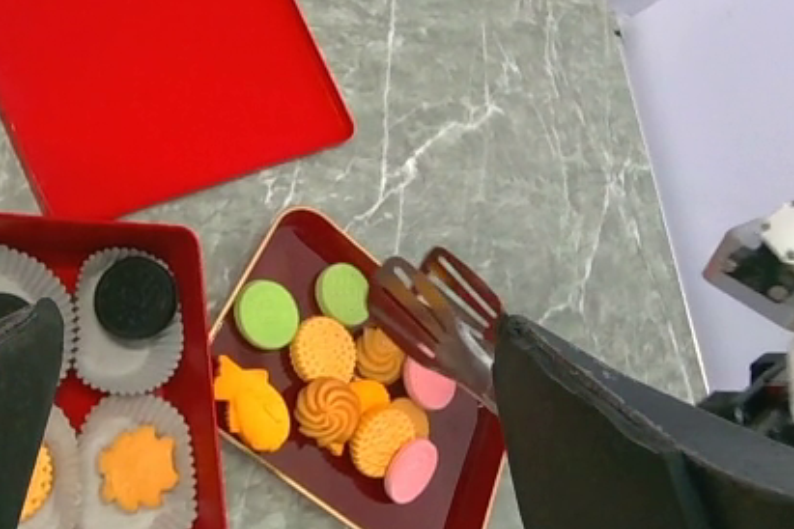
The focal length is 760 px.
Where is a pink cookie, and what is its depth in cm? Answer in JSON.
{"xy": [412, 468], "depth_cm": 49.1}
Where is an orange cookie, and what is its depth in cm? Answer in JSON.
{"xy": [321, 348], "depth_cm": 48.7}
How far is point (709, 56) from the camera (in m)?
0.85
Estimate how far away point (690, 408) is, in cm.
9.6
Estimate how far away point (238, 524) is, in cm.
43.6
